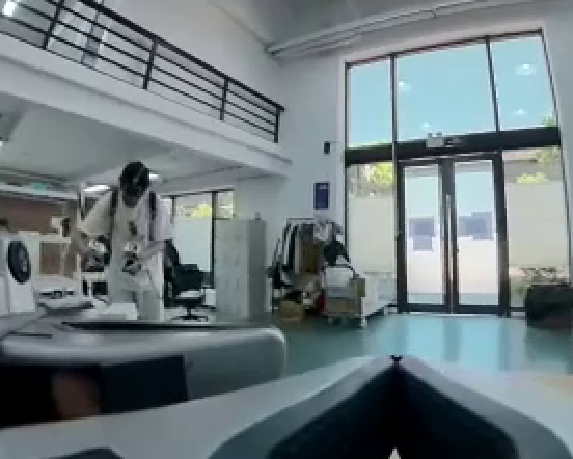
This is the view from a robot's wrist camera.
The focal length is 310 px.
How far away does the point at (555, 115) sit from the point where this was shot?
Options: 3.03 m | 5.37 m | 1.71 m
3.03 m
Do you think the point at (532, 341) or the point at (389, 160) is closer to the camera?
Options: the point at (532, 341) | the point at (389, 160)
the point at (532, 341)
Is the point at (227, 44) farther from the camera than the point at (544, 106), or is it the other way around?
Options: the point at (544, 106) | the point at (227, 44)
the point at (227, 44)
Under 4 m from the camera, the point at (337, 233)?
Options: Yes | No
No
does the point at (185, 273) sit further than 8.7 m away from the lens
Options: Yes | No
No
